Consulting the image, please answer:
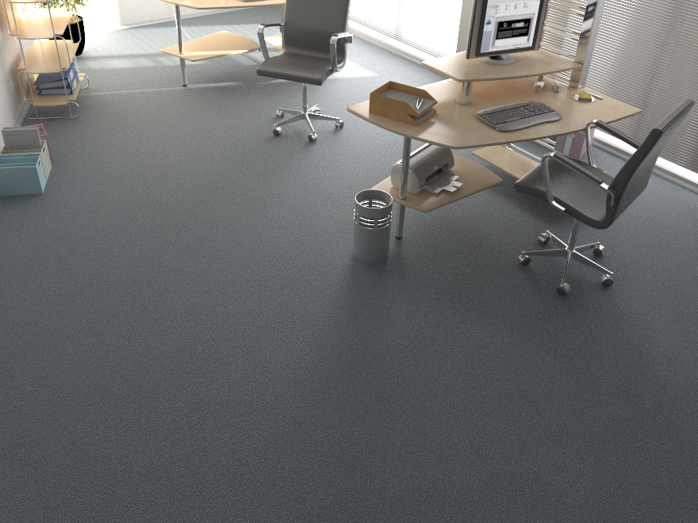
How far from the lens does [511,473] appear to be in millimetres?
2846

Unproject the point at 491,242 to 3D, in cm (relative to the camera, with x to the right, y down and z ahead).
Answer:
(86, -12, 421)

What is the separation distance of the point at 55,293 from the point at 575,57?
3.28 meters

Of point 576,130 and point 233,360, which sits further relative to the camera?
point 576,130

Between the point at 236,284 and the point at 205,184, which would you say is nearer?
the point at 236,284

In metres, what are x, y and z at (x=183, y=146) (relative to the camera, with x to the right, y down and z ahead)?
(-1.19, -0.82, 5.07)

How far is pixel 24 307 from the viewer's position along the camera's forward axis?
3.58 m

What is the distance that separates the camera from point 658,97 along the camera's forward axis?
16.0ft

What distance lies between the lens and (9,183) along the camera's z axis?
14.4ft

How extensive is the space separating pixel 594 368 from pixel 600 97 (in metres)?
1.75

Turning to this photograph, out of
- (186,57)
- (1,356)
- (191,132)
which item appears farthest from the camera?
(186,57)

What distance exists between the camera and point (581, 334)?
3559mm

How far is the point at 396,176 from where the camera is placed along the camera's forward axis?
4.09 meters

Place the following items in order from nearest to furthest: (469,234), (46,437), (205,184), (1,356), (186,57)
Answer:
(46,437) < (1,356) < (469,234) < (205,184) < (186,57)

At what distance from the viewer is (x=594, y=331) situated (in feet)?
11.7

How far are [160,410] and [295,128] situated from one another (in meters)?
2.89

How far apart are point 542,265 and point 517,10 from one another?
1.48 m

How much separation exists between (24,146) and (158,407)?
2386 mm

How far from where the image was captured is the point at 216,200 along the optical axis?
4.48 m

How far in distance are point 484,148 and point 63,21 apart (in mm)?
3255

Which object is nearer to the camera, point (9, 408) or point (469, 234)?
point (9, 408)

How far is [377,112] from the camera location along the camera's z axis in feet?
12.7

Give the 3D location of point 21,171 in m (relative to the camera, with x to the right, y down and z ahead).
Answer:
(-2.02, -0.55, 4.36)
